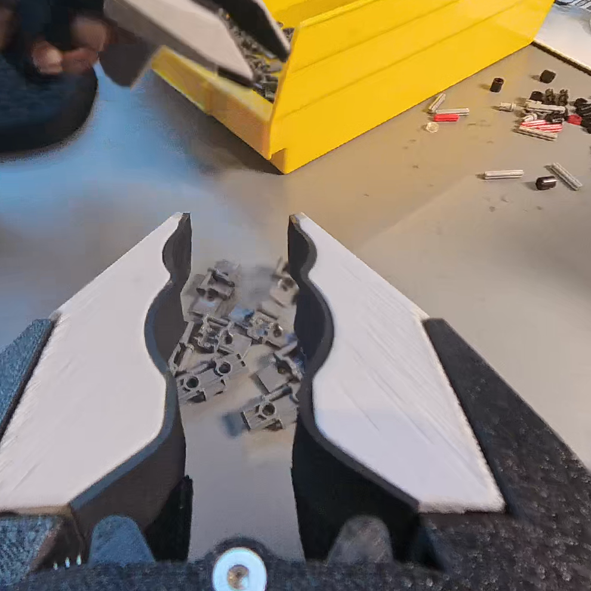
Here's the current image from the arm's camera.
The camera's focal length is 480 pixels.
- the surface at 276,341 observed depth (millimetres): 235
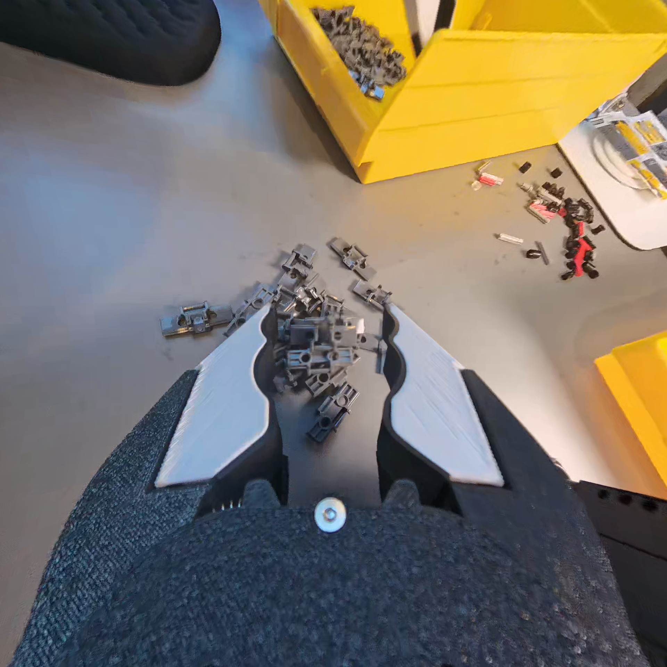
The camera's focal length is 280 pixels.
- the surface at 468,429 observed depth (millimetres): 72
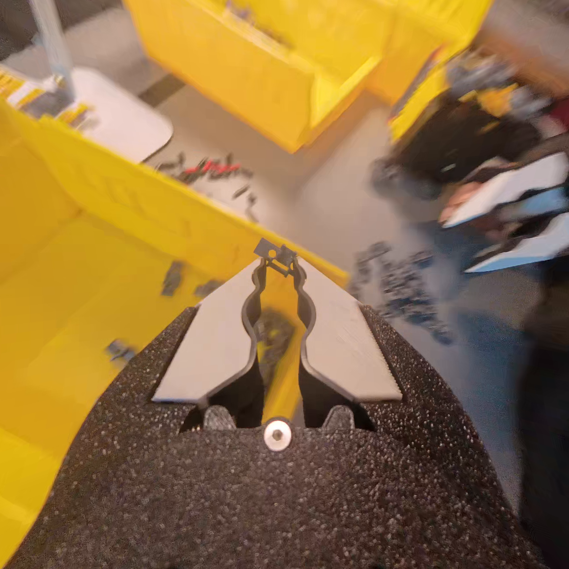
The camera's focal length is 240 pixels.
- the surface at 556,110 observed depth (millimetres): 688
